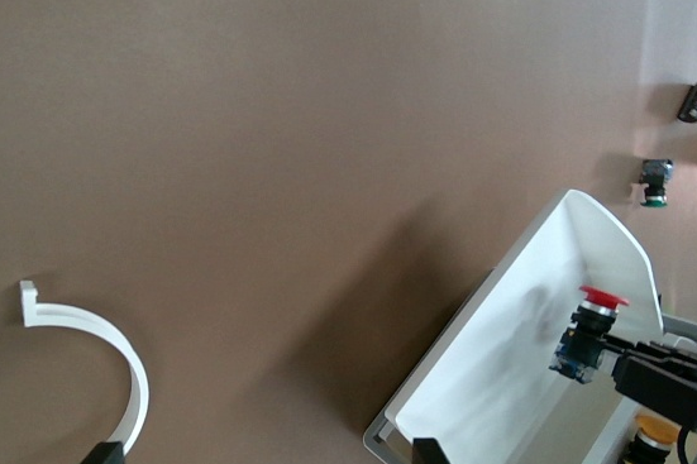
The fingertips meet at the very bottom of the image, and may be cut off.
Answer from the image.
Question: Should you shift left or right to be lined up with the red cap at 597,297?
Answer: That's right.

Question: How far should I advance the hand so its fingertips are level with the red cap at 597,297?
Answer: 29.6 centimetres in the pointing direction.

